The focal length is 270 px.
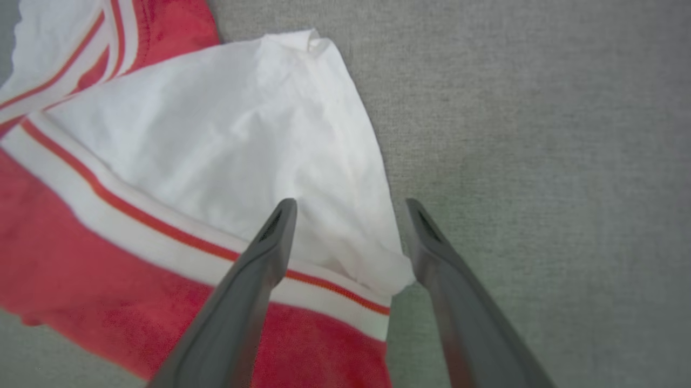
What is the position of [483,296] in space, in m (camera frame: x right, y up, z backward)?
(0.036, -0.028, -0.067)

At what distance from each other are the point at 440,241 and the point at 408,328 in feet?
0.202

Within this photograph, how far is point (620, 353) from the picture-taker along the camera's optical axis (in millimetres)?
106

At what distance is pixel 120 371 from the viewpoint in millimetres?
142

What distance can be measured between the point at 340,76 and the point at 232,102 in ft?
0.178

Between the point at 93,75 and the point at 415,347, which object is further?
the point at 93,75

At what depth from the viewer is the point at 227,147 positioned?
0.126 meters

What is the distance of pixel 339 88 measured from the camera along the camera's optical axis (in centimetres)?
12.7

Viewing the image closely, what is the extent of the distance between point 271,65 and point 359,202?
8.1 cm

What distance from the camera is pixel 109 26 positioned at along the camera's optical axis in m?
0.146

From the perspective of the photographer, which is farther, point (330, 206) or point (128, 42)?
point (128, 42)

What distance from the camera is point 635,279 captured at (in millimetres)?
108

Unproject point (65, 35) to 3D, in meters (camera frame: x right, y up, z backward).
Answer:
(-0.168, 0.093, -0.147)

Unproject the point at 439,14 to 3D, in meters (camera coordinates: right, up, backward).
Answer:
(0.048, 0.088, -0.129)

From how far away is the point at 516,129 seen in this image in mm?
120

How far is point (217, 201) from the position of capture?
0.423ft

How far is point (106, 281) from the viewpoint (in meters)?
0.120

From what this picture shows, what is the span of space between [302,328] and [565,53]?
183 millimetres

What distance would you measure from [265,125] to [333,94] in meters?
0.036

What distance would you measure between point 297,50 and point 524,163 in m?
0.121
